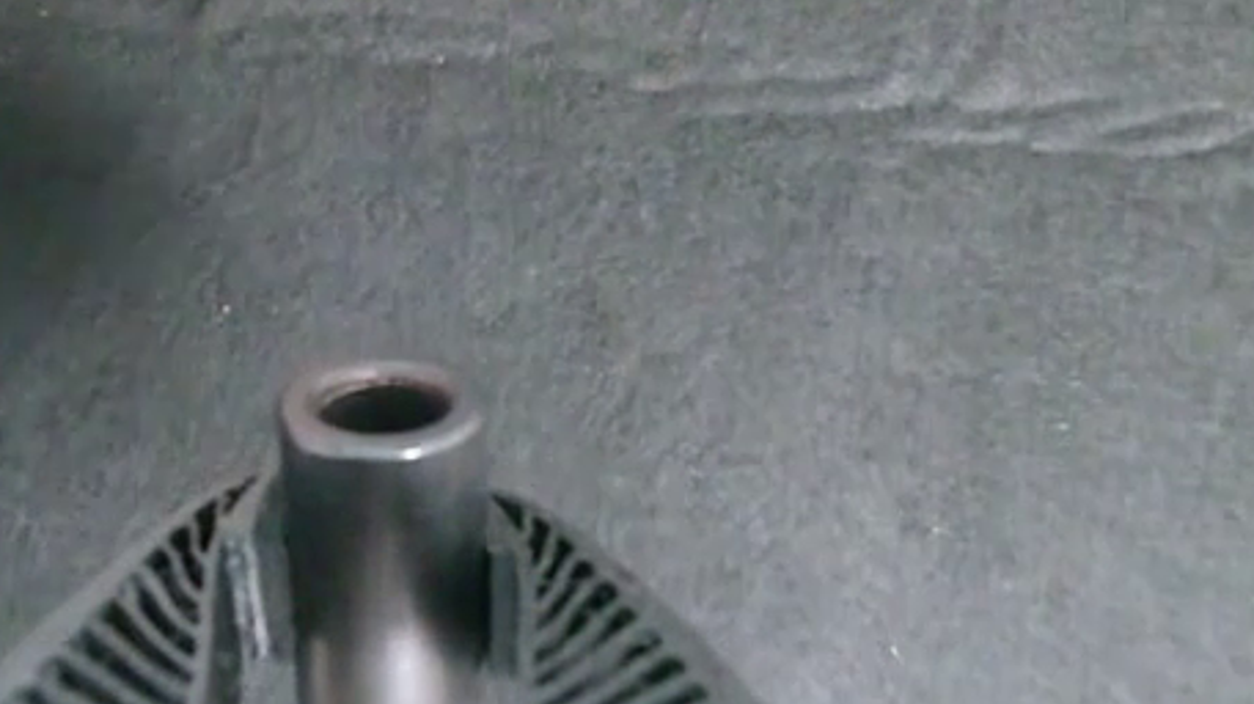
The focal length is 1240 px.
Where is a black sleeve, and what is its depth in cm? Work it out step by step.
Position in the image: (383, 554)
Edges: (289, 577), (489, 559)
Span in the image = sqrt((489 - 289)^2 + (577 - 559)^2) = 201 px
True span: about 2.0 cm
Distance from the camera = focal length * true span / span in the image = 1240 * 2.0 / 201 = 12.3 cm
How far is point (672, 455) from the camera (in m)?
0.229
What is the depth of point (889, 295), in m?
0.233
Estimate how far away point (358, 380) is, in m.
0.130
